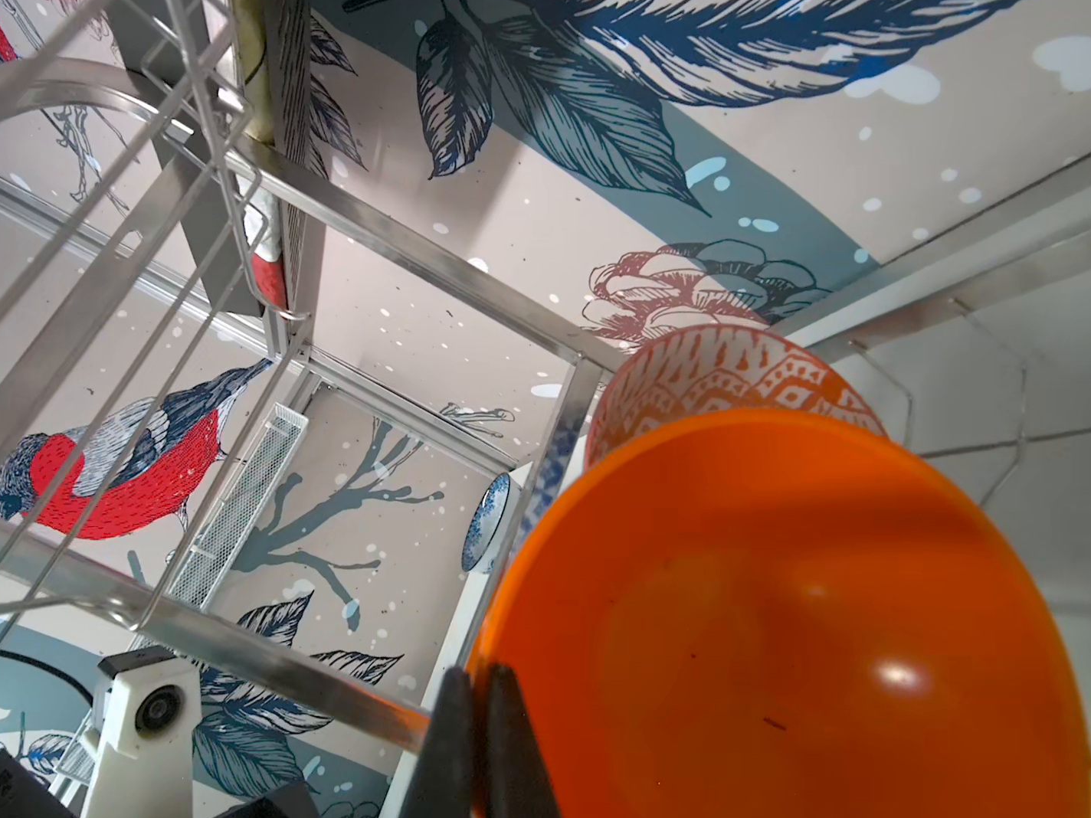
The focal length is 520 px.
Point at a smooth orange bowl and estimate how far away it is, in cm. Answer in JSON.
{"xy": [873, 669], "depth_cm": 11.8}
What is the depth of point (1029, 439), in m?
0.19
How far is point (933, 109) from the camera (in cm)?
25.8
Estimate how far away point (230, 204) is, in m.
0.25
